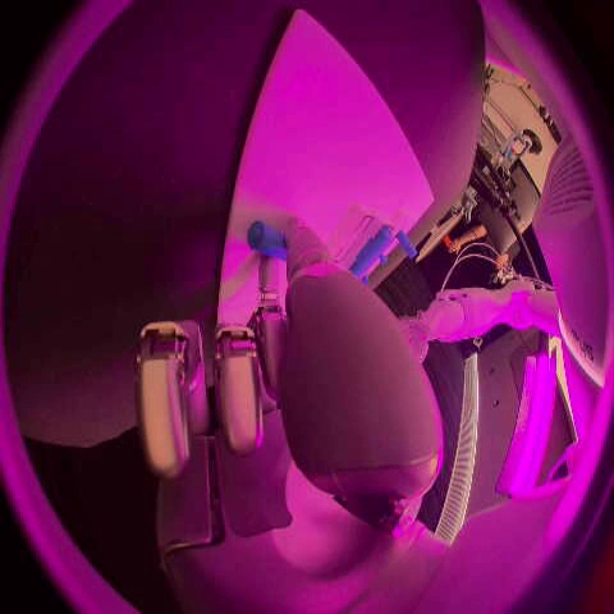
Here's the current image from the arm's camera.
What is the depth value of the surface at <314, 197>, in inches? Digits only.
4.4
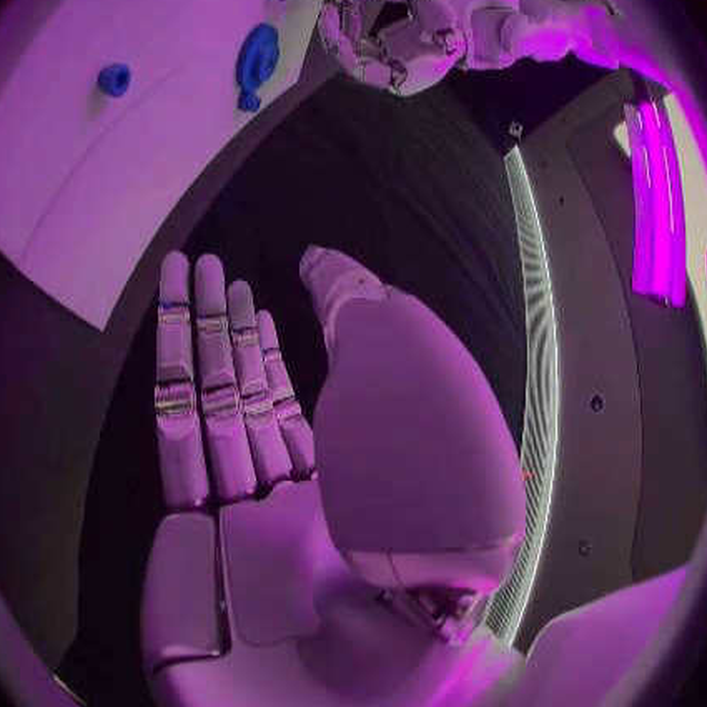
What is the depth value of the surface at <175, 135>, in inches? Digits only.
4.3
